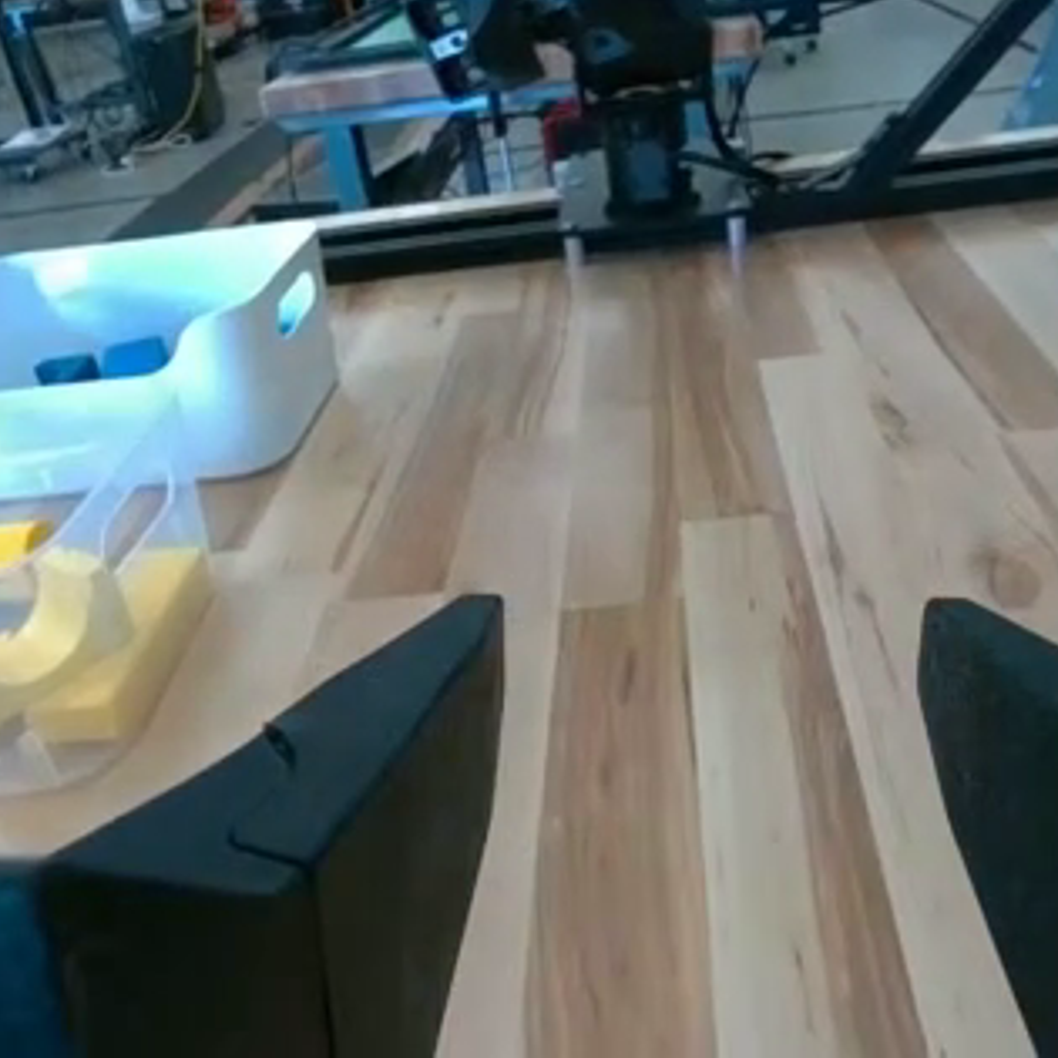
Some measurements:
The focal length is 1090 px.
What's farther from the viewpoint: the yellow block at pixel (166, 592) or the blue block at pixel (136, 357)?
The blue block
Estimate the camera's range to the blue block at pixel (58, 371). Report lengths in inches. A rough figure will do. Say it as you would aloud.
Twenty-two inches
